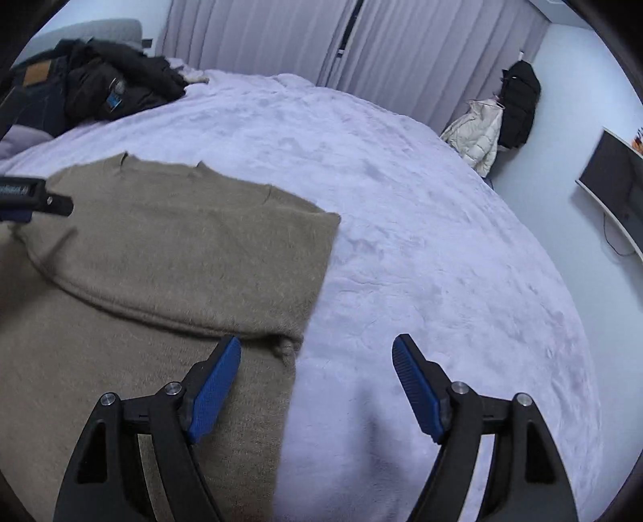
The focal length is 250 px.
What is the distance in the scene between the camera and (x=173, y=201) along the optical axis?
8.22 inches

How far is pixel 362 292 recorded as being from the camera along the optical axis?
0.642 feet

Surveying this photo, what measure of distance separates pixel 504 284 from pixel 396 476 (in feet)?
0.955

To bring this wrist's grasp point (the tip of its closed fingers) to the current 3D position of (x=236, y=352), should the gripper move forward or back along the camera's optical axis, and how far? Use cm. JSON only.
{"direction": "back", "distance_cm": 1.9}

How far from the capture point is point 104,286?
5.03 inches

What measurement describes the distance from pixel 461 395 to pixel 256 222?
0.199 metres

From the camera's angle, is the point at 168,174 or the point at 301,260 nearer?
the point at 301,260

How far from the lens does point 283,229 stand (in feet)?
0.697

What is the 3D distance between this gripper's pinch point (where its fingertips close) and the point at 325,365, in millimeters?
26

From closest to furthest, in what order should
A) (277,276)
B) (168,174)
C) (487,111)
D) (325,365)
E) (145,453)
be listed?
(145,453)
(325,365)
(277,276)
(168,174)
(487,111)

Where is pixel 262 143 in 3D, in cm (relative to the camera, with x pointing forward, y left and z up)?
(34.8, 8.3, 20.9)

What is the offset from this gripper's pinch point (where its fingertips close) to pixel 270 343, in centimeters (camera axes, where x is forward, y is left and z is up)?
(1.5, 2.8, -0.6)

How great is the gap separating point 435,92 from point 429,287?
1715 mm

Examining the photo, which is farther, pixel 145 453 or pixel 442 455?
pixel 145 453

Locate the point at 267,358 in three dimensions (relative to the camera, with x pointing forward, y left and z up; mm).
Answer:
(137, 27, -49)

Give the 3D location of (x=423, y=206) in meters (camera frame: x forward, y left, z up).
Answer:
(0.325, -0.158, 0.099)

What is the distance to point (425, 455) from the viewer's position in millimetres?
110

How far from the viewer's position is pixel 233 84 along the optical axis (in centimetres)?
72.4

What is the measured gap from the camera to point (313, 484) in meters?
0.092

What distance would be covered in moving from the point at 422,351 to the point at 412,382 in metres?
0.092

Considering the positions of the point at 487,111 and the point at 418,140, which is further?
the point at 487,111

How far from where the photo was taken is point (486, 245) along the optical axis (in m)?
0.321

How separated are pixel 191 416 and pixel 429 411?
76 mm

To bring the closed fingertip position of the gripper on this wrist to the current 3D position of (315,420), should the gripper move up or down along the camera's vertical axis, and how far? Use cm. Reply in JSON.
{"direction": "down", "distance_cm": 4.4}

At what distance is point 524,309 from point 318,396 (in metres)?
0.307

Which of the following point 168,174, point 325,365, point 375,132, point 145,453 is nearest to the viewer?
point 145,453

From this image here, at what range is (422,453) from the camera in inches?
4.37
